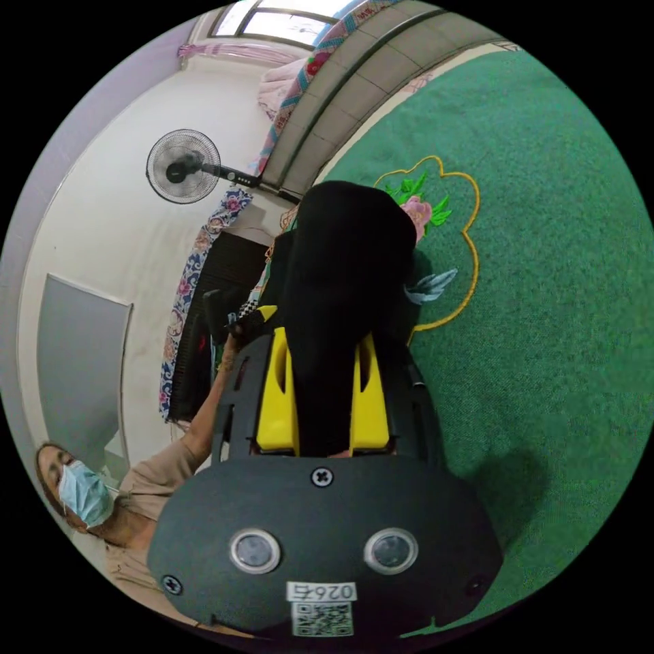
point (214, 255) rearward offset from point (199, 336) (metres) = 0.57
viewer distance to point (196, 281) (metres) = 1.33
camera depth of point (300, 167) (metres) = 1.21
distance from camera to point (277, 206) (metres) = 1.64
Distance (point (196, 281), point (300, 167)) (metres) = 1.26
